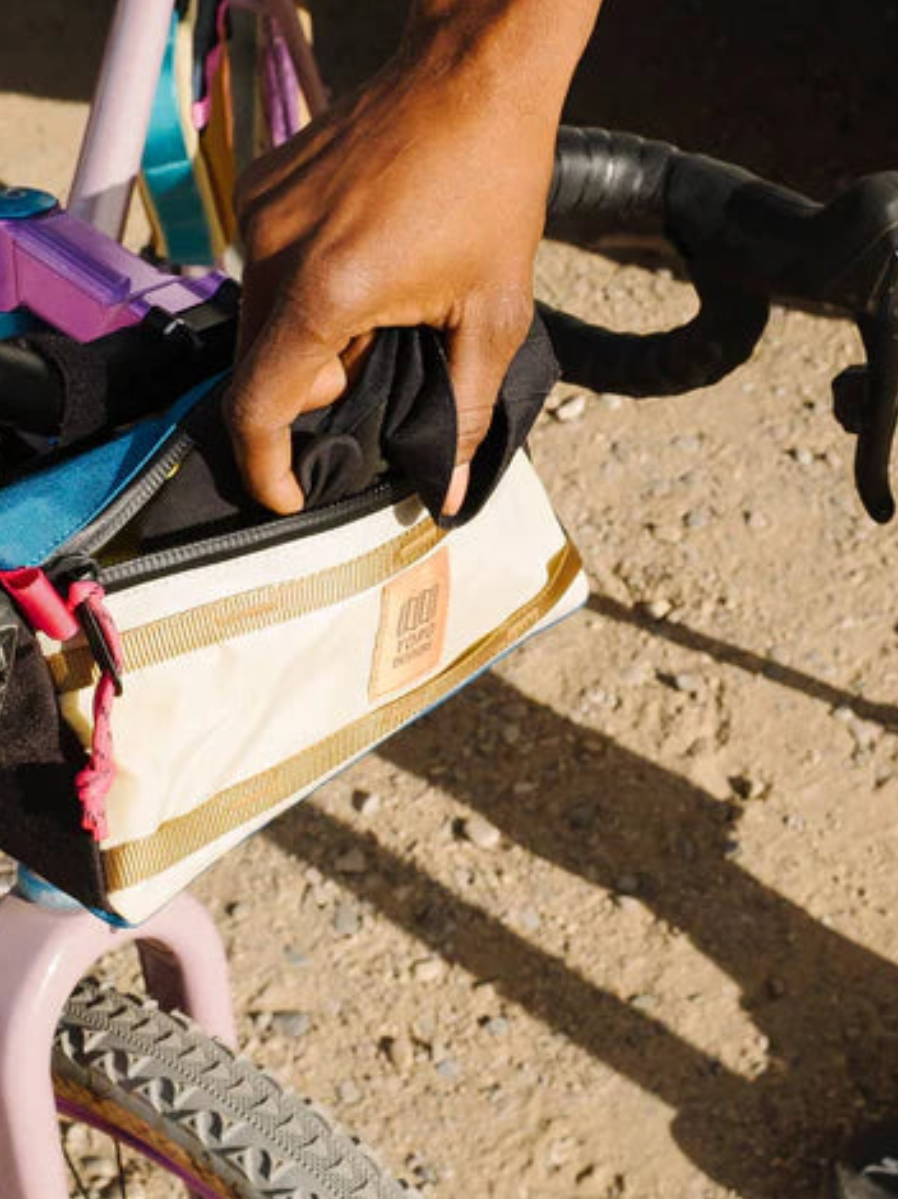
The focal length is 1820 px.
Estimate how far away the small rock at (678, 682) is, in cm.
252.7
